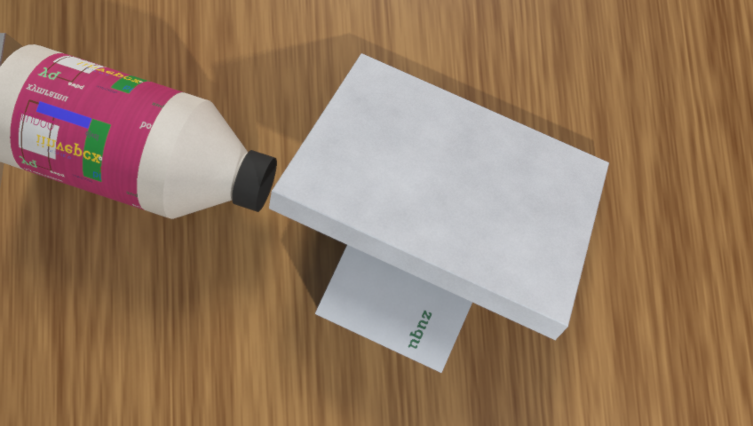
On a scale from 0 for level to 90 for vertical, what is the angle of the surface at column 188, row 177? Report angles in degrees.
43
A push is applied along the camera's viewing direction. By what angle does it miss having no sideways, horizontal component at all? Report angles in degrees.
8
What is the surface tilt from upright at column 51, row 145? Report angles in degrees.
56
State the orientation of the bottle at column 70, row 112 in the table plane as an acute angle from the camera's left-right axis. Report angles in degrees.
18
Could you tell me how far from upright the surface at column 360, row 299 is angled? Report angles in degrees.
90
